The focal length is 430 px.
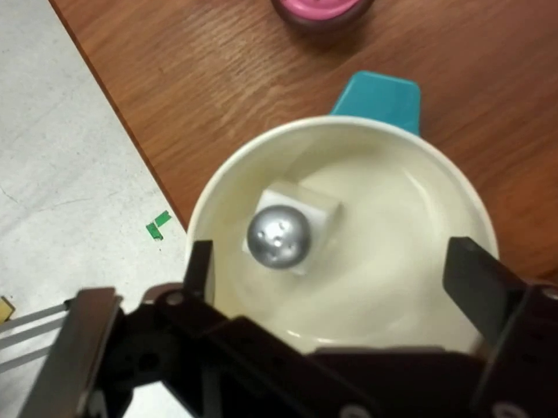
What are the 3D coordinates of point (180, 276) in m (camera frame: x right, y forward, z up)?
(-0.232, 0.989, -0.159)

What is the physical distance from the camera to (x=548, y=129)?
0.217 metres

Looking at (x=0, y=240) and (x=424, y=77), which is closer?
(x=424, y=77)

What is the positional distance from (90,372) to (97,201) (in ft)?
3.277

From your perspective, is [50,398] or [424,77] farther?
[424,77]

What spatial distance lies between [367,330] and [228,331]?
0.136 m

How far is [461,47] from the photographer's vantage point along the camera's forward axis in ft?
0.715

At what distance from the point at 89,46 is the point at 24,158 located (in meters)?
0.930

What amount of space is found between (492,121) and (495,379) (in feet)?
0.568

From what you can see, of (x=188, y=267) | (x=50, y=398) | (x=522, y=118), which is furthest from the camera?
(x=522, y=118)

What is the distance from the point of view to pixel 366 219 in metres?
0.209

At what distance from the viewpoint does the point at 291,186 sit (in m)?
0.196

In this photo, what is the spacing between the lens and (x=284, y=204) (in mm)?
187

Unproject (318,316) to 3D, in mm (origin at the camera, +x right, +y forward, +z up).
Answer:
(20, 220, -55)

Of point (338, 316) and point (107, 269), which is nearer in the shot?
point (338, 316)

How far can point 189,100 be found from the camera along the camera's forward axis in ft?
0.774

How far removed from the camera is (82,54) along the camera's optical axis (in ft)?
0.802

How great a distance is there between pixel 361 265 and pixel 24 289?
3.562 feet

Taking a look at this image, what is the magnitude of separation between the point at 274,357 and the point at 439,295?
5.28 inches

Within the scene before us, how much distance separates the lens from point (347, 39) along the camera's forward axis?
0.224 m

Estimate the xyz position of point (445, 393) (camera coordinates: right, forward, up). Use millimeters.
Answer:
(33, 86, -36)

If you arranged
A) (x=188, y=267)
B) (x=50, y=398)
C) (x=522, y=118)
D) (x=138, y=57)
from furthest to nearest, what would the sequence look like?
(x=138, y=57), (x=522, y=118), (x=188, y=267), (x=50, y=398)

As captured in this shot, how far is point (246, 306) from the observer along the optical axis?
0.219 metres
